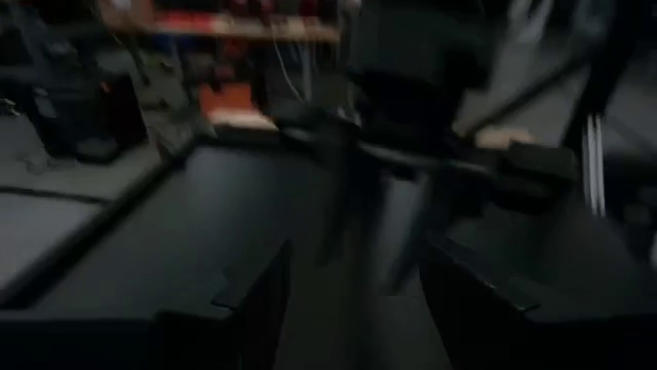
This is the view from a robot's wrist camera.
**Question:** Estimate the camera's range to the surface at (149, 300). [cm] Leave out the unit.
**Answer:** 37.6

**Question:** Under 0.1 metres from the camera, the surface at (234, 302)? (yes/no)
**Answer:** Yes

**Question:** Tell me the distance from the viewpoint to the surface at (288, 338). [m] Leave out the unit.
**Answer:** 0.338

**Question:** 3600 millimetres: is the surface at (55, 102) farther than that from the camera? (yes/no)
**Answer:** No

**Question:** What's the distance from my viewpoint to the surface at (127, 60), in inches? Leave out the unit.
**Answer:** 151.1

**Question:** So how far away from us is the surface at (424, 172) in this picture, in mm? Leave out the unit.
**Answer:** 192

